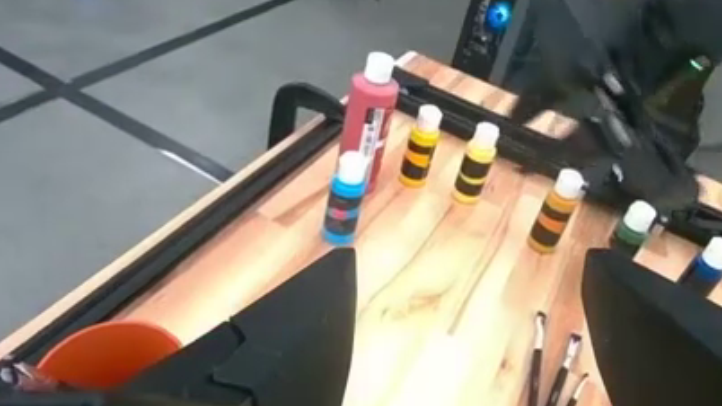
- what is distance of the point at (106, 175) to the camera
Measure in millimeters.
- 1877 mm
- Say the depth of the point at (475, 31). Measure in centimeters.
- 256.8 cm
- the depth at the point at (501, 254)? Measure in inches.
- 25.1 in
